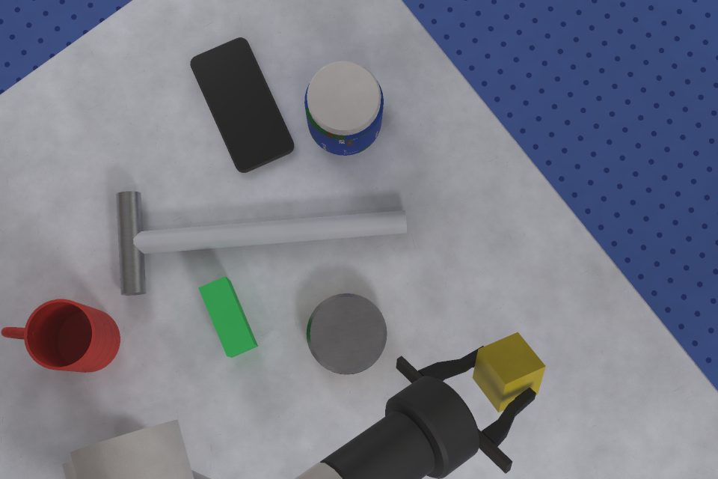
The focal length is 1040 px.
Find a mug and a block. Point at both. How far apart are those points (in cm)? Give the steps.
Mug: pixel (69, 337), depth: about 112.4 cm
Block: pixel (228, 316), depth: about 108.5 cm
Offset in the image plane: about 17.8 cm
Depth offset = 112.4 - 108.5 = 3.9 cm
Distance = sqrt(offset in the image plane^2 + depth offset^2) = sqrt(17.8^2 + 3.9^2) = 18.2 cm
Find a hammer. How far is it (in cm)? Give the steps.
Pixel: (231, 235)
Opposite edges: (118, 243), (406, 229)
Size in the image = sqrt((406 - 118)^2 + (243 - 229)^2) = 288 px
Real size: about 31.0 cm
Depth = focal length * real size / size in the image = 1040 * 31.0 / 288 = 111.9 cm
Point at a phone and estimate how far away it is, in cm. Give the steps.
Pixel: (241, 105)
Opposite edges: (216, 47), (268, 162)
Size in the image = sqrt((268 - 216)^2 + (162 - 47)^2) = 126 px
Real size: about 14.4 cm
Depth = focal length * real size / size in the image = 1040 * 14.4 / 126 = 118.9 cm
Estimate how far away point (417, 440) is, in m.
0.805
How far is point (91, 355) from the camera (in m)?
1.027
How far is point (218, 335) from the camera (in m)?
1.082
